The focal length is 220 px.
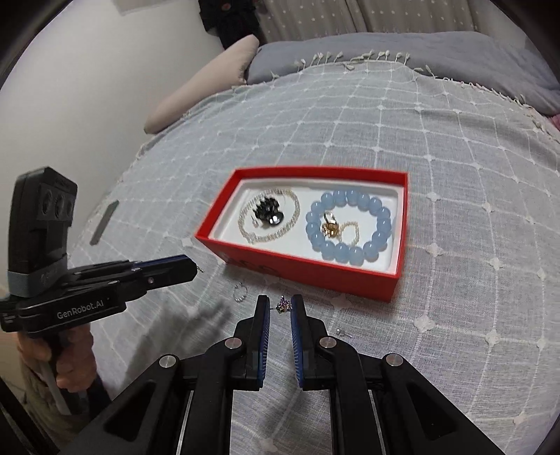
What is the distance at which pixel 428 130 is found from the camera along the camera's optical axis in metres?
0.239

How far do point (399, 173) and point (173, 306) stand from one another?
0.914ft

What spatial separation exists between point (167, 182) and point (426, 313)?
523mm

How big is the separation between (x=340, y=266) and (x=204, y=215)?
234mm

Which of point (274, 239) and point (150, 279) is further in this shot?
point (274, 239)

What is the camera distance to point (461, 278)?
0.138m

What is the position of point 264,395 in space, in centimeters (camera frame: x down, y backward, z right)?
(12.5, -15.1, -1.4)

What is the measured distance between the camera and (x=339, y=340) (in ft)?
0.259

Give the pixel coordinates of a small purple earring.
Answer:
(284, 305)

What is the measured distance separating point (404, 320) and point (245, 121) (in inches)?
19.75

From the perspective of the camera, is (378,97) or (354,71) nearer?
(378,97)

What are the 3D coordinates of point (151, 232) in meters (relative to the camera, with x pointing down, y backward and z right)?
(-0.026, -0.346, -0.239)

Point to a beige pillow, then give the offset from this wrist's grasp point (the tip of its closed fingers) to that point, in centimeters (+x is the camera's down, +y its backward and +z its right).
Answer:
[200,88], offset (-70.1, -54.8, -34.1)

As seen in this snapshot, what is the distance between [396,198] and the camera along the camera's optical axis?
0.509 ft

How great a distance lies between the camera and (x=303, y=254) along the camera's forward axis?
0.567ft

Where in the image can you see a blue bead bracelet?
(371, 245)

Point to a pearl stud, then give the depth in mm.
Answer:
(342, 331), 160 mm

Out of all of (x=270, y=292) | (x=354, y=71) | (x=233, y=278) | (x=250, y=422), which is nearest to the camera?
(x=250, y=422)

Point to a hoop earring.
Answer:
(240, 292)

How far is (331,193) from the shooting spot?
0.186 meters

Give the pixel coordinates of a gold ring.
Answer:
[330,228]

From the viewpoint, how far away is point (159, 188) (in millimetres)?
437

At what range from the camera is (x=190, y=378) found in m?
0.062
